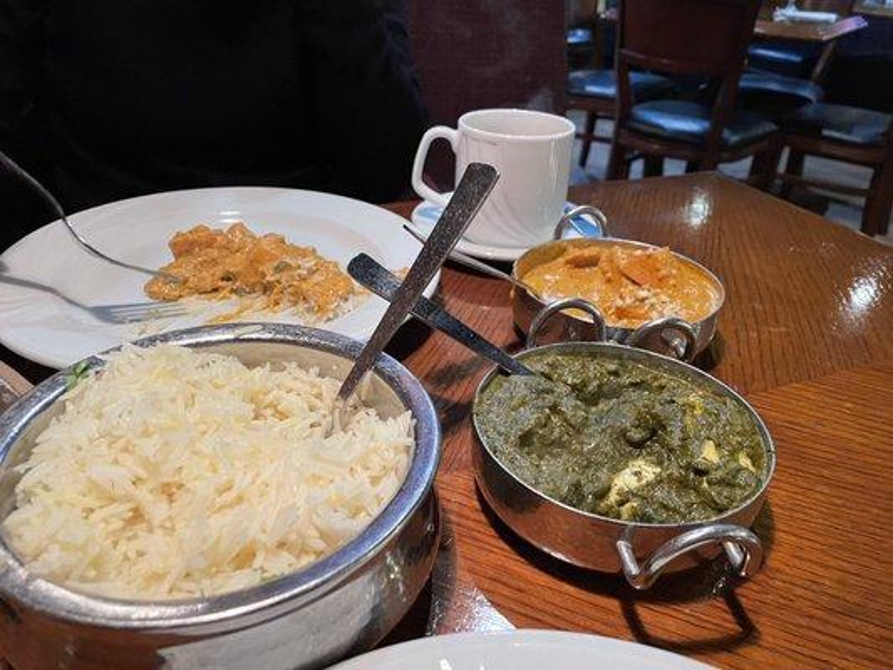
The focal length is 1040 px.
Query: What's the 3D distance the white coffee mug @ (516, 166) to the spinach paneer curry @ (622, 439)?
Result: 26.4 cm
Query: which is nearer, the spinach paneer curry or the white saucer
Result: the spinach paneer curry
Query: Depth of the white coffee mug from the viewer?
Result: 70.3 cm
Query: How far is it from the metal serving bowl @ (617, 533) over to the white saucer @ (488, 252)?
Result: 31.8 cm
Query: The metal serving bowl @ (617, 533) — how wide is it in reality?
Result: 12.8 cm
Query: Compute the real length of the spinach paneer curry.
Result: 14.0 cm
